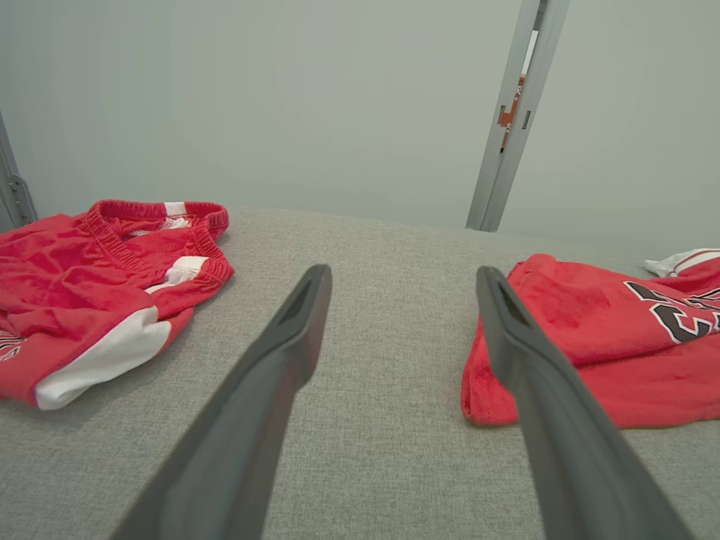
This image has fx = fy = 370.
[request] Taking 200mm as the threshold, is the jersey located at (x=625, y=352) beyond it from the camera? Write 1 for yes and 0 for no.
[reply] 1
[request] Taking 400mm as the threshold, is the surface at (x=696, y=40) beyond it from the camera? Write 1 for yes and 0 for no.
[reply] 1
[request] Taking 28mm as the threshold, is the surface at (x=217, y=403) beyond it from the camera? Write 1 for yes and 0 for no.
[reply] 1
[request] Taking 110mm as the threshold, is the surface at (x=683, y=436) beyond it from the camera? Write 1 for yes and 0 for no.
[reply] 1
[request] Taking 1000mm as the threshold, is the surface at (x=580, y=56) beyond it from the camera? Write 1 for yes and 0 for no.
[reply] 0
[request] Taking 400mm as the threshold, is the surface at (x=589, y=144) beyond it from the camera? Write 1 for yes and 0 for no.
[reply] 1
